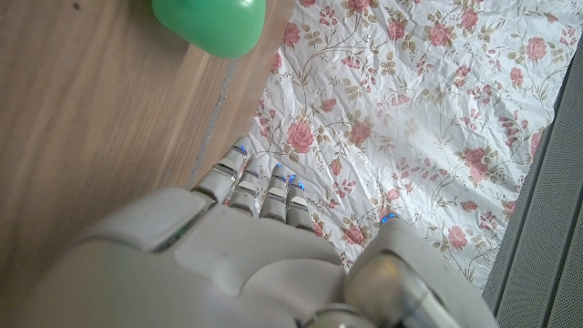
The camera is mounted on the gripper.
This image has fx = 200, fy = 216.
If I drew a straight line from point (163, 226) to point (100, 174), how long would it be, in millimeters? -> 135
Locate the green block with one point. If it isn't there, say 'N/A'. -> (209, 22)
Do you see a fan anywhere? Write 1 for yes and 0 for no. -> 0
